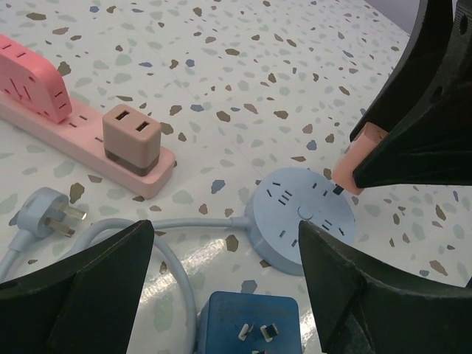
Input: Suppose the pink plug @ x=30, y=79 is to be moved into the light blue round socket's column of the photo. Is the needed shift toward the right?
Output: yes
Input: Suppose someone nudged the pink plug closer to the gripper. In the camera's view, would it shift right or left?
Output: right
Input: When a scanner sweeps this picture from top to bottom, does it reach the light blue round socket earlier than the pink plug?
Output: no
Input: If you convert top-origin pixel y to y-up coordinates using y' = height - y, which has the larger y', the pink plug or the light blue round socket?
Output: the pink plug
